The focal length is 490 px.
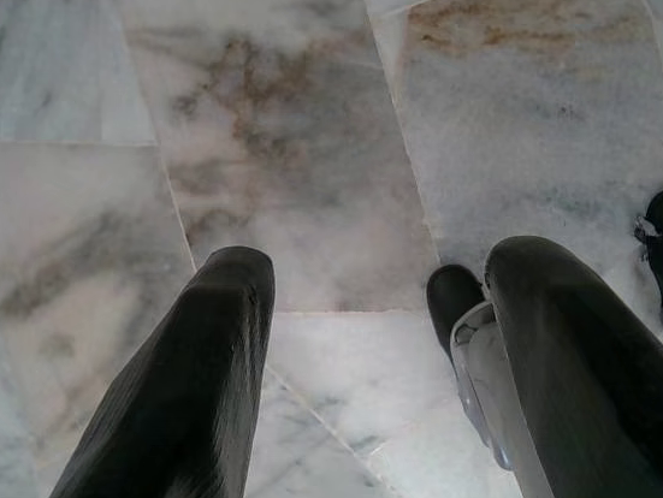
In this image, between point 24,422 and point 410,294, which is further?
point 24,422

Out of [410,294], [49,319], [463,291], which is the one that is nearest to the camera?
[463,291]

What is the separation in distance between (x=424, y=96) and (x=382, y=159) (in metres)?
0.093

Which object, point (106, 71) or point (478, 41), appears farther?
point (106, 71)

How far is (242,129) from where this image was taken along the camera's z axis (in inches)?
24.78

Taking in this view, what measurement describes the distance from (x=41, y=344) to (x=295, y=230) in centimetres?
40.1

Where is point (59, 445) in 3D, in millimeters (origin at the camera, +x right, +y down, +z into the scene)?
(-390, 283, 719)

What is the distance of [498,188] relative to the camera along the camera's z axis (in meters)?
0.596

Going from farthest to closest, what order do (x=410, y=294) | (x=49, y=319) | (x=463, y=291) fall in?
1. (x=49, y=319)
2. (x=410, y=294)
3. (x=463, y=291)

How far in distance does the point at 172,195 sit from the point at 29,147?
21.3 cm

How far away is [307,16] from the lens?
60.5 centimetres

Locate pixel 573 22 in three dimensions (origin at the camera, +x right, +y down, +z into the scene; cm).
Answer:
(29.2, -27.4, 56.9)

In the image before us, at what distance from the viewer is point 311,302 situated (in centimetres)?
64.1

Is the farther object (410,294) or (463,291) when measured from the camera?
(410,294)

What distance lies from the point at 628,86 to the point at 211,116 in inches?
20.41

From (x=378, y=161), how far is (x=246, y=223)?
189 mm

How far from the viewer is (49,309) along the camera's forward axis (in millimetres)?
693

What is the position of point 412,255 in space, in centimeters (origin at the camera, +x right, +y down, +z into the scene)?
(10.2, 0.8, 61.7)

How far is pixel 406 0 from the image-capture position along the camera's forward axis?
1.932 feet

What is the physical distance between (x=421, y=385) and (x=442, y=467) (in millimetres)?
114

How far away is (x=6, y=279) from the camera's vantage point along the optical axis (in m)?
0.696

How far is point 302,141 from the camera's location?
621mm

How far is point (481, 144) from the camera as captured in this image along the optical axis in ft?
1.950
